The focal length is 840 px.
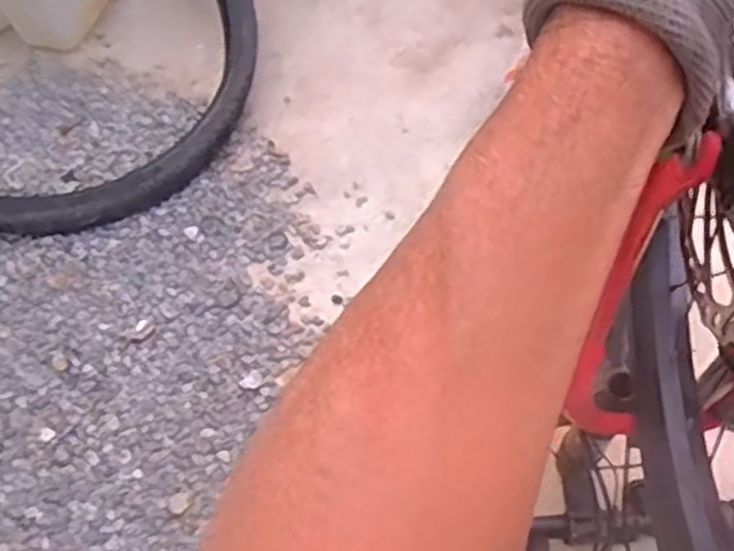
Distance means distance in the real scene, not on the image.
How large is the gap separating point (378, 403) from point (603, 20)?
109 mm

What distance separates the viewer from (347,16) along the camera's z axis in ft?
4.35

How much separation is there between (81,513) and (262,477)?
2.735ft

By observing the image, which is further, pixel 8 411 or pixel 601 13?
pixel 8 411

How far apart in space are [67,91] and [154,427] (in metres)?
0.58

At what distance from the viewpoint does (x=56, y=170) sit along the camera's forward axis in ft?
4.01

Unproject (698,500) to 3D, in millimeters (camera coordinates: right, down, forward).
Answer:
(192, 130, 463)

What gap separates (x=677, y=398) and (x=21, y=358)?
2.709ft

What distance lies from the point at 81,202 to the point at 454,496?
3.336 ft

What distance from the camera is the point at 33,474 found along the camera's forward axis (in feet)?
3.25

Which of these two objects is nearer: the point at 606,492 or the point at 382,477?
the point at 382,477

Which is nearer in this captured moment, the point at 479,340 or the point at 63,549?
the point at 479,340

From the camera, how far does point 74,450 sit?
100.0cm

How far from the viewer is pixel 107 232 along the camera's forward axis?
1152 mm

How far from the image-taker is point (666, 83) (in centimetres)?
20.9

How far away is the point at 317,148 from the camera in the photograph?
120.0 centimetres

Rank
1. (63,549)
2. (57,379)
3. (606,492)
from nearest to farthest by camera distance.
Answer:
(606,492), (63,549), (57,379)

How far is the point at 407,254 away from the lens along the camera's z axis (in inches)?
8.47

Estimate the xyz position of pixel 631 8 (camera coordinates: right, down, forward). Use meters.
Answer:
(0.063, -0.063, 0.197)

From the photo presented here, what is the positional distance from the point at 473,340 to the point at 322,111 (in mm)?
1068

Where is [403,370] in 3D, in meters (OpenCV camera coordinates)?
(0.010, 0.024, 0.206)

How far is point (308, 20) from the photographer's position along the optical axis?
4.398 ft

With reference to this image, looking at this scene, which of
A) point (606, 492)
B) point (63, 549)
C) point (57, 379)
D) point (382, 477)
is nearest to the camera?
point (382, 477)
